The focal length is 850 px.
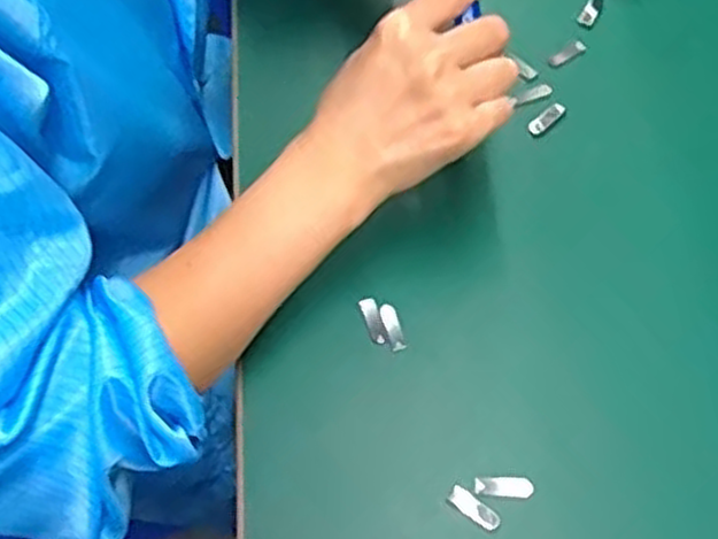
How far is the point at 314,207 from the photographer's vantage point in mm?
429

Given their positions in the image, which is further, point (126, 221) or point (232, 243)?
point (126, 221)

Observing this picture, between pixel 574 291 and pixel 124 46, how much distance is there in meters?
0.284

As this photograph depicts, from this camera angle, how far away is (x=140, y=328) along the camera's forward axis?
385 mm

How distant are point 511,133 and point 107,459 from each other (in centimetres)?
30.7

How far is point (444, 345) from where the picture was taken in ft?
1.528

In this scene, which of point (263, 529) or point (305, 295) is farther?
point (305, 295)

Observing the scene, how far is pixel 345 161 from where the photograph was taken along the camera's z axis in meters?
0.428

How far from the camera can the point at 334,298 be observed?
1.534 ft

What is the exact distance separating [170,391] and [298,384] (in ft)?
0.265

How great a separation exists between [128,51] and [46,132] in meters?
0.098

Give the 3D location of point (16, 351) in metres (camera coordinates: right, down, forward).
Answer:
(-0.142, 0.034, 0.358)

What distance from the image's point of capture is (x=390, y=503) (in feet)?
1.392

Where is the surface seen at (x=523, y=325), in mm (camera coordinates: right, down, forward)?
(92, 32, 473)

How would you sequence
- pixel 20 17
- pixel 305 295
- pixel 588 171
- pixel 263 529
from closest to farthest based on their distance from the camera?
pixel 20 17
pixel 263 529
pixel 305 295
pixel 588 171

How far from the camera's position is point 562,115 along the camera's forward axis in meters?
0.540

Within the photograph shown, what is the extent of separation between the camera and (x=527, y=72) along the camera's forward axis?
555 millimetres

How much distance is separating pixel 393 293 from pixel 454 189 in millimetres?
83

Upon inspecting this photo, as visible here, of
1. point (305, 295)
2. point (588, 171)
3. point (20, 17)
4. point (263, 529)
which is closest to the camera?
point (20, 17)

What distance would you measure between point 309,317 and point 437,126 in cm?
12.3

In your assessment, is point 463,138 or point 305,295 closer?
point 463,138

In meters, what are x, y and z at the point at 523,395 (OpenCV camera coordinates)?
(0.088, 0.068, 0.451)

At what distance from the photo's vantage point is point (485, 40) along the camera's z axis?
426mm
